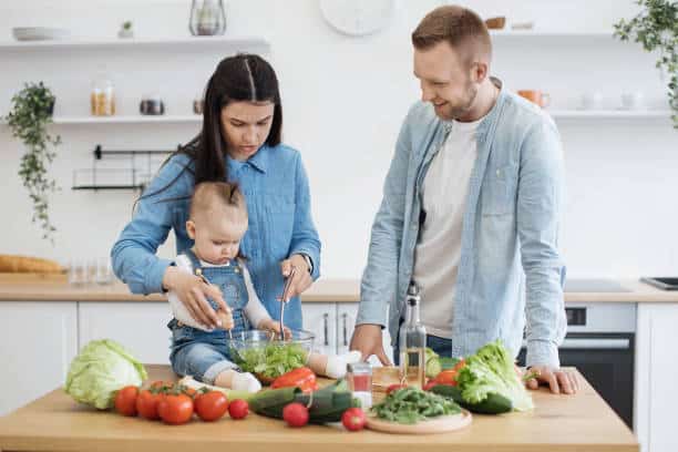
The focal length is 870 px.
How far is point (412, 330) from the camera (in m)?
1.904
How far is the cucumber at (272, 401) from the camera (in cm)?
171.7
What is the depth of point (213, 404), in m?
1.698
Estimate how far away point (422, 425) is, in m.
1.625
